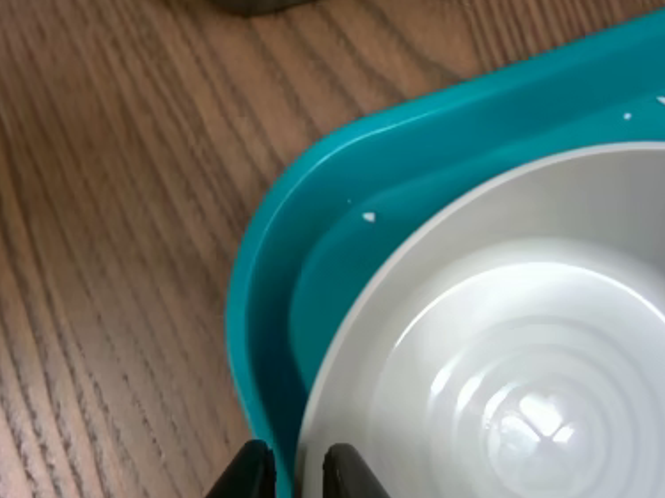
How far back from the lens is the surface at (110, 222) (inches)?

About 5.4 in.

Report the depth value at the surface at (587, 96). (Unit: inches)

About 5.8 in.

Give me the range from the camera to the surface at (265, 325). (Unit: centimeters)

About 12.7 cm.

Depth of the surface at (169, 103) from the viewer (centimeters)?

About 14.1 cm.

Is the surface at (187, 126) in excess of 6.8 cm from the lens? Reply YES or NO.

YES.

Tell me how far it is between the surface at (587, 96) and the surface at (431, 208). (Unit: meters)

About 0.048 m.

